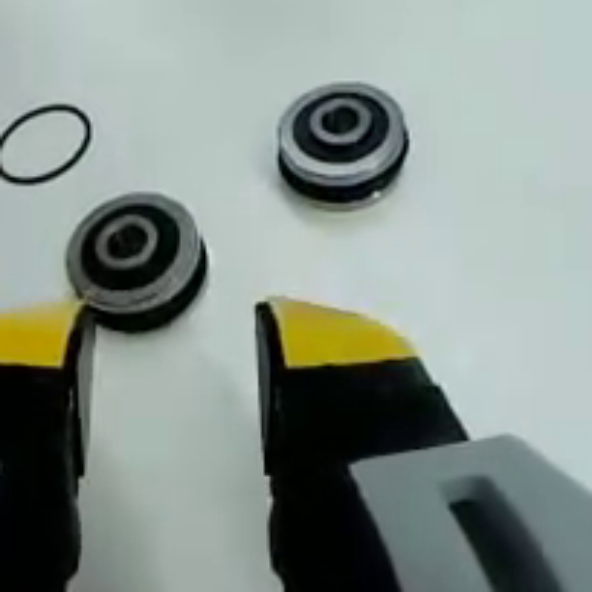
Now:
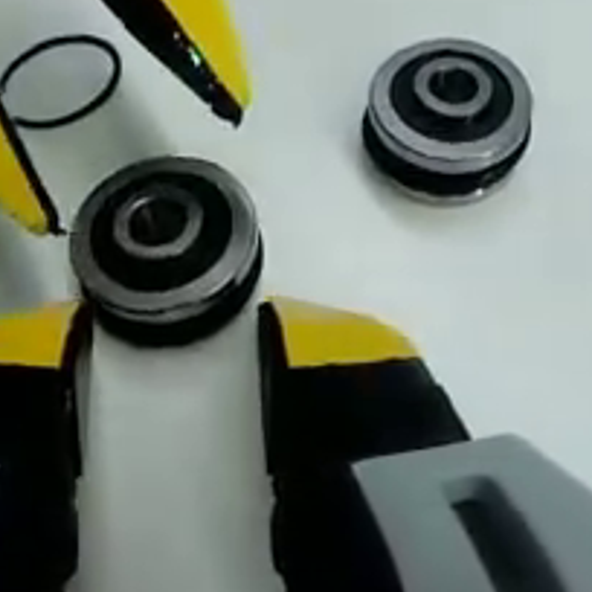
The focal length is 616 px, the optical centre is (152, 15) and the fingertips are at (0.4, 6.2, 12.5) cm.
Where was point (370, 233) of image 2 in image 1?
[288, 237]
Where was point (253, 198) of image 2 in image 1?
[195, 218]
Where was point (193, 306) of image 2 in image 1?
[157, 298]
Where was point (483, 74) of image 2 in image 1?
[364, 108]
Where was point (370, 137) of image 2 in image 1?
[281, 165]
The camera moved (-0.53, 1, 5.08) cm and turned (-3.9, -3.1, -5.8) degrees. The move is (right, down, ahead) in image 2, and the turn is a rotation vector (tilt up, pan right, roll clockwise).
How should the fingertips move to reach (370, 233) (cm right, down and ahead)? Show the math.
In image 1: (288, 237)
Lens distortion: too large to triangulate
Depth ≈ 13.1 cm
Right of the camera ≈ 5.1 cm
Down from the camera ≈ 5.1 cm
From the fingertips = (right, down, depth) - fingertips = (5.1, 5.1, 13.1) - (0.4, 6.2, 12.5) = (4.7, -1.1, 0.6) cm
Would closing now pinch that exact spot? maybe
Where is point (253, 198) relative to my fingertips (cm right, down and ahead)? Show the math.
In image 1: (195, 218)
Lens distortion: small
Without the rotation = (195, 218) rotated by (3.9, 3.1, 5.8) degrees = (209, 178)
Shift in x = 209 - 253 = -44 px
Pixels from centre = 209 - 152 = 57 px
Depth = (focal length * move right - pixels from centre * move ahead) / shift = (616 * (-0.53) - 57 * 5.08) / (-44) = (-326.48 - 289.56) / (-44) = -616.04 / (-44) = 14.0 cm
Right of the camera ≈ 2.4 cm
Down from the camera ≈ 4.3 cm
From the fingertips = (right, down, depth) - fingertips = (2.4, 4.3, 14.0) - (0.4, 6.2, 12.5) = (2.0, -1.9, 1.5) cm
Would closing now pinch that exact spot? no
